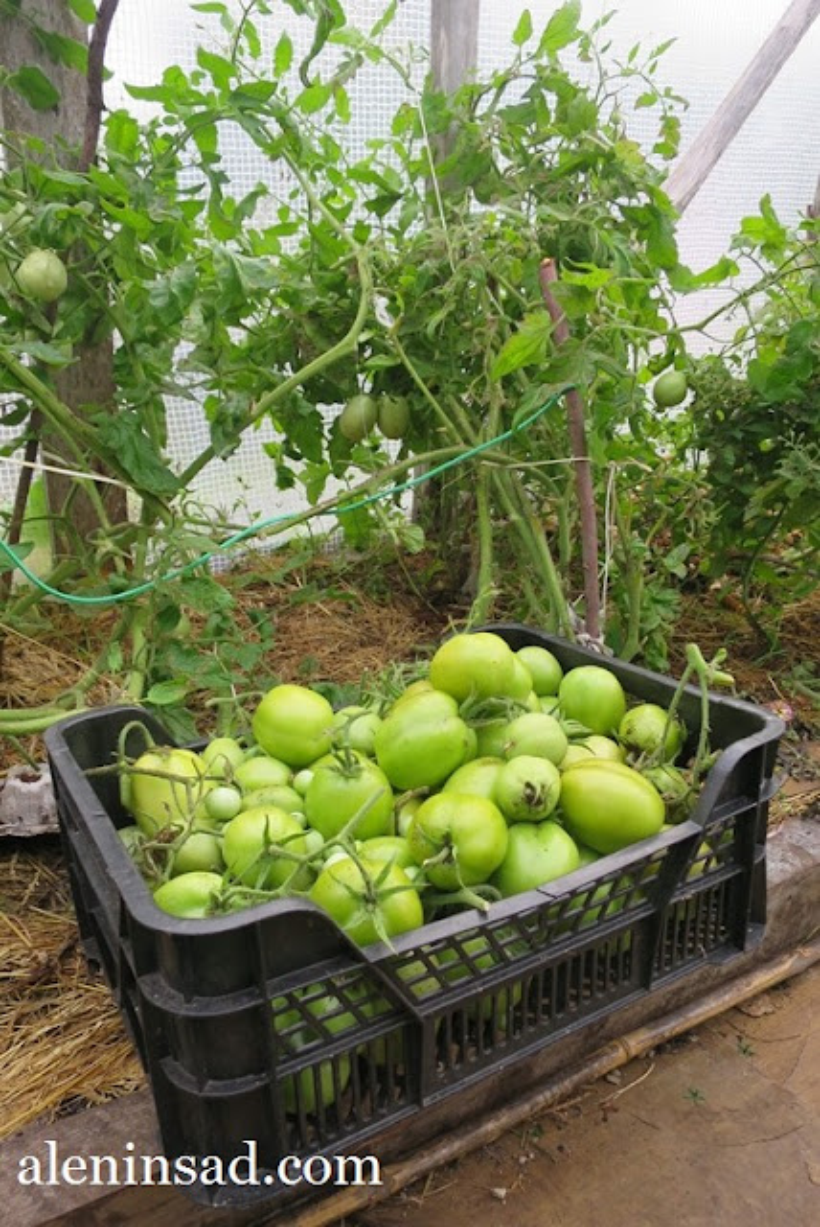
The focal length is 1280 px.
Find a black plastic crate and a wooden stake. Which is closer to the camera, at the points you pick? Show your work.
Black plastic crate: at (403, 997), depth: about 83.1 cm
Wooden stake: at (577, 466), depth: about 124.4 cm
Comparison: 83.1 < 124.4
Closer to the camera: black plastic crate
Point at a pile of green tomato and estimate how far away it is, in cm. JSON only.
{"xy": [407, 792], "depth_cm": 99.1}
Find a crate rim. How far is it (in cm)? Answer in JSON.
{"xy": [447, 923], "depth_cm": 84.7}
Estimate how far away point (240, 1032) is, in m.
0.787
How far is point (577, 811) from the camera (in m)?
0.948
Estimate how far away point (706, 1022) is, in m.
1.370
